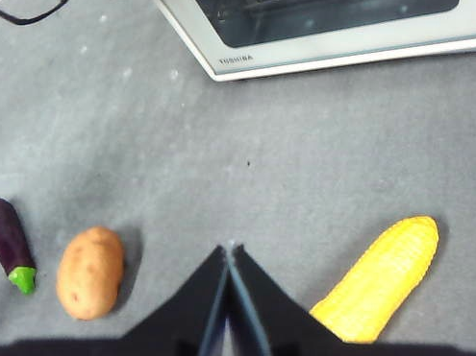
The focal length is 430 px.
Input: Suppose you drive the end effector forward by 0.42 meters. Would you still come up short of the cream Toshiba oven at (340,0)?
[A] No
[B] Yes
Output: A
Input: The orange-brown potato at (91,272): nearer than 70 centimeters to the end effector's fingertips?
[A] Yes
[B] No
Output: A
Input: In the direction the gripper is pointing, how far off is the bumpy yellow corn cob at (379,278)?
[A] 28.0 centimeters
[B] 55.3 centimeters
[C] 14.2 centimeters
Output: C
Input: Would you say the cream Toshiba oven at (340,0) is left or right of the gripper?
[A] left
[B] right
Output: B
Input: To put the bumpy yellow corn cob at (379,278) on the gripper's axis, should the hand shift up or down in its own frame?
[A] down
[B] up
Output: A
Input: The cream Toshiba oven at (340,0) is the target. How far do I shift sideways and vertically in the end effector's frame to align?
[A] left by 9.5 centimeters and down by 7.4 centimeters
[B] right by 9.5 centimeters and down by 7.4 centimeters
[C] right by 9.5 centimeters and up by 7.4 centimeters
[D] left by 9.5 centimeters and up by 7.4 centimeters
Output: C
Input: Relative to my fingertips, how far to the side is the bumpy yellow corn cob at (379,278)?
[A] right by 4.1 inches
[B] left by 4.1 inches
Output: A
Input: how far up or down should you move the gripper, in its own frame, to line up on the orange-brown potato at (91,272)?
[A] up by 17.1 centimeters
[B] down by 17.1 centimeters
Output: B
